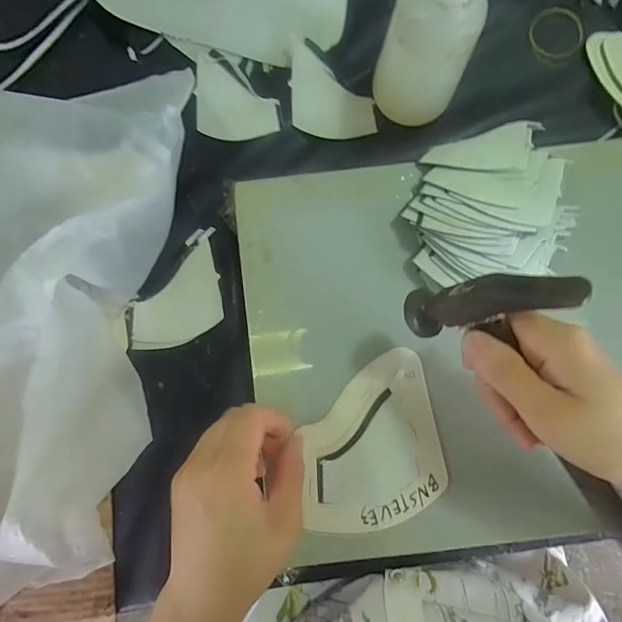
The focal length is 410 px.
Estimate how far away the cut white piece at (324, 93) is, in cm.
33.2
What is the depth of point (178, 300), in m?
0.320
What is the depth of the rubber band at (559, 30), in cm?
34.7
